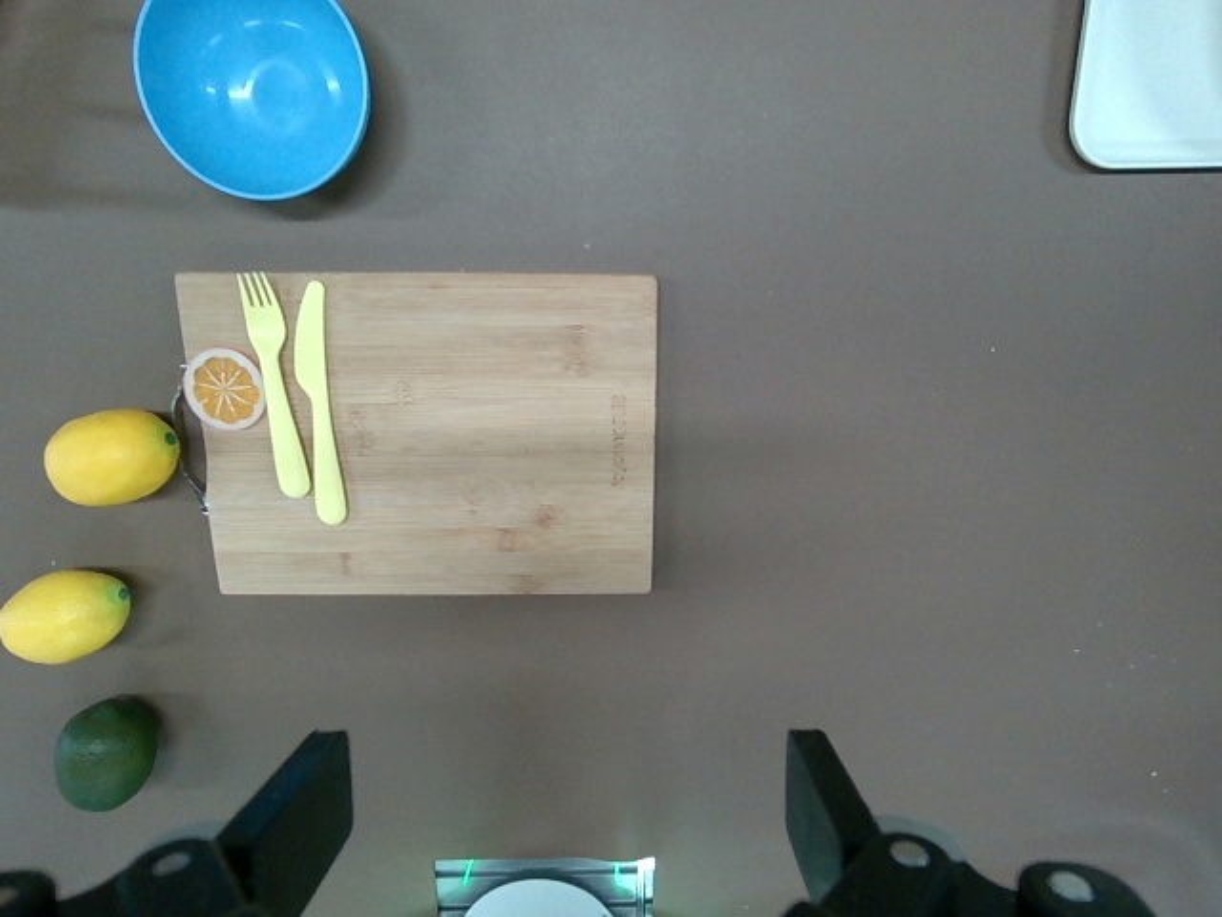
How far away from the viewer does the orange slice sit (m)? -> approximately 0.514m
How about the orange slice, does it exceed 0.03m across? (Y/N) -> Y
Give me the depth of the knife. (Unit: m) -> approximately 0.507m
